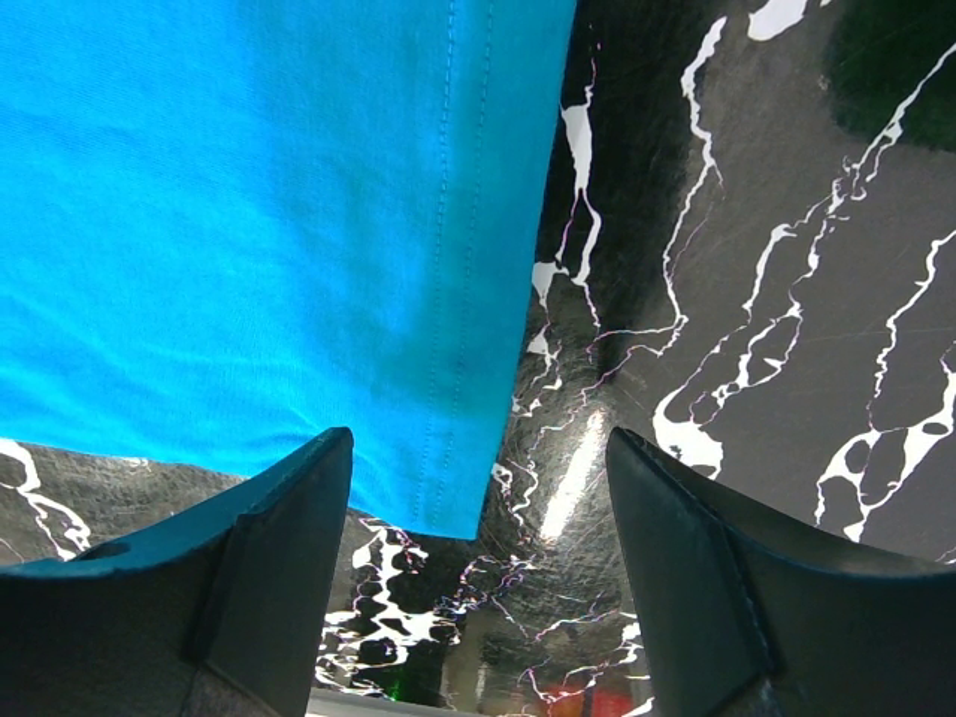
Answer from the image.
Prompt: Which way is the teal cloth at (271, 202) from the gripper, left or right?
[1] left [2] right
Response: [1]

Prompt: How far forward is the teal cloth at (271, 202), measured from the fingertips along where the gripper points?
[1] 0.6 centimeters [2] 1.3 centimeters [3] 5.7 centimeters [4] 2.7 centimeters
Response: [4]

